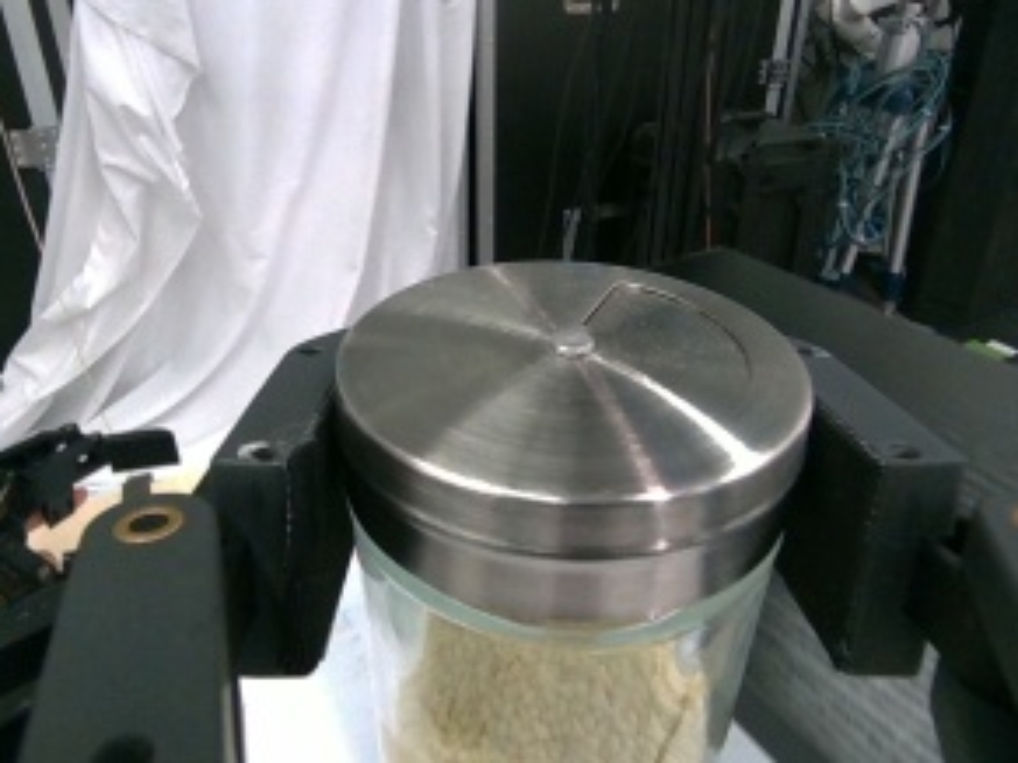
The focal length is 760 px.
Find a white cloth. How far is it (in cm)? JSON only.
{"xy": [264, 166], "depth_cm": 167.6}
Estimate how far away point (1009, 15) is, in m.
1.885
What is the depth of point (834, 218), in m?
2.098
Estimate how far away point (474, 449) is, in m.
0.072
